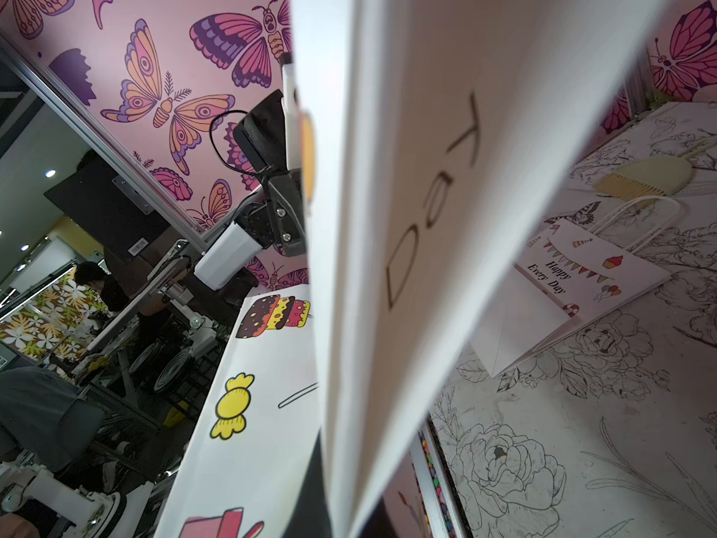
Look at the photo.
> Tell me how far into the scene point <112, 114> sits, measured from the camera. Tell me briefly.
Roughly 604 mm from the viewpoint.
> Depth check: which is nearer the camera, point <150, 208> or point <265, 132>? Tell me briefly.
Point <265, 132>, I think.
> Please tell me the depth of point <256, 48> as seen from the camera. Answer in a sentence.
I'd say 598 mm.
> In this picture, how far from the camera is point <496, 370>? Tell me briefly.
Maybe 493 mm.
> the depth at point <696, 492>? Tell me briefly.
Depth: 310 mm.
> Give me the depth of point <145, 501>. Answer in a sentence.
Point <145, 501> sits about 751 mm away.
